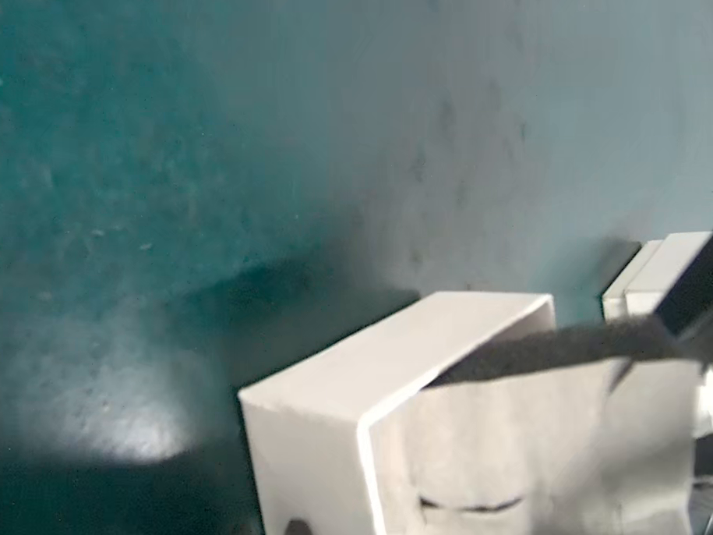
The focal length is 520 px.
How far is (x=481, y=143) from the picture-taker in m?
0.177

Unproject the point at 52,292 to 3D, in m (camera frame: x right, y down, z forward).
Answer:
(-0.047, 0.004, 0.074)

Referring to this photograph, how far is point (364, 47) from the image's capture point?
13.3cm

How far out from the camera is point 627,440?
0.112 meters

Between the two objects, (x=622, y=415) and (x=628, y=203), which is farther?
(x=628, y=203)

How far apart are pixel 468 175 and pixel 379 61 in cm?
4.9

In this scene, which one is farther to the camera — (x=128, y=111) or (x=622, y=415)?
(x=622, y=415)

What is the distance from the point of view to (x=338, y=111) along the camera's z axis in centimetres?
12.5

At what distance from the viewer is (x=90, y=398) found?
3.09 inches

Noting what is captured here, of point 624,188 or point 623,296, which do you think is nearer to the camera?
point 623,296

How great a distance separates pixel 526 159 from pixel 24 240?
17.2cm

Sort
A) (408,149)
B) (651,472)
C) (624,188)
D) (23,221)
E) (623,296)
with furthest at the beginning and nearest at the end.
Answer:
(624,188), (623,296), (408,149), (651,472), (23,221)

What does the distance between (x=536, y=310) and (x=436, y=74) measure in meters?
0.069

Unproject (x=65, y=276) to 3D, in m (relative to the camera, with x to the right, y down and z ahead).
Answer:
(-0.046, 0.001, 0.076)

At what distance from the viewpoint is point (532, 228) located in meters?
0.204

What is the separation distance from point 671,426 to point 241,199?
0.307ft

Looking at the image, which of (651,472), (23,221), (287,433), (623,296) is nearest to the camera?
(23,221)

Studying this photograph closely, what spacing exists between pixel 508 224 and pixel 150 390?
138mm

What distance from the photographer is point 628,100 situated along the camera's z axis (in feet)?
0.947

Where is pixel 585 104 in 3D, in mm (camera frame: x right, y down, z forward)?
(96, -66, 246)

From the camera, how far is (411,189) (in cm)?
14.7

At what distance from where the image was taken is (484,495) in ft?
0.381

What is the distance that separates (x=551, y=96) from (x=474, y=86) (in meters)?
0.059
